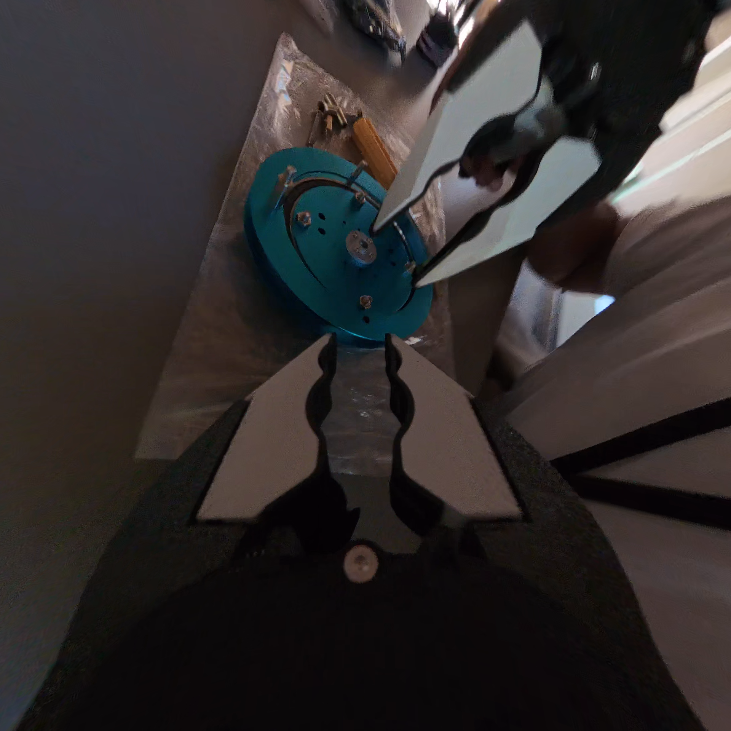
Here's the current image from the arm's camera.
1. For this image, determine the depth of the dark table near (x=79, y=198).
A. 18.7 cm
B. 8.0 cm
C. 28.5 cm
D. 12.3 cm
D
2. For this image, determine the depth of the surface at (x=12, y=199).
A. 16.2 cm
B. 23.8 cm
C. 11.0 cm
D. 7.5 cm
C
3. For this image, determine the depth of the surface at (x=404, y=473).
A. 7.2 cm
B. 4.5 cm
A
